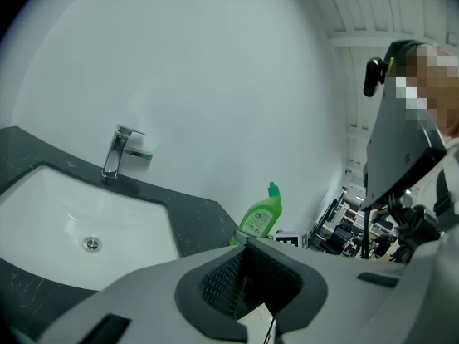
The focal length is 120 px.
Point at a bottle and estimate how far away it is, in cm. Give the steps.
Location: (260, 218)
Opposite edges: (254, 204), (277, 219)
Size in the image = √((277 - 254)² + (219 - 204)²) = 27 px
Actual size ≈ 7.5 cm
Distance = focal length × actual size / size in the image = 120 × 7.5 / 27 = 33.3 cm
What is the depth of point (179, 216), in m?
0.364
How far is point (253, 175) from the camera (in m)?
0.793
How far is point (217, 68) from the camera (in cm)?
41.3
